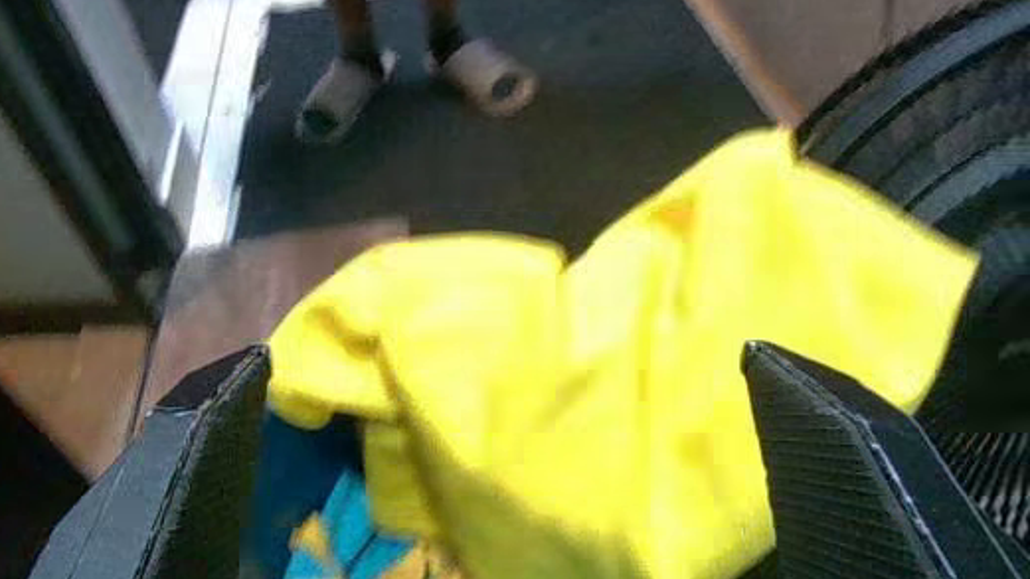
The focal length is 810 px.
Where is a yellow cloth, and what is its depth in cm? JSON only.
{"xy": [552, 408], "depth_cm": 34.3}
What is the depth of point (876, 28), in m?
0.940
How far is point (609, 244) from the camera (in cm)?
41.4
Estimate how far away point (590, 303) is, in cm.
37.8
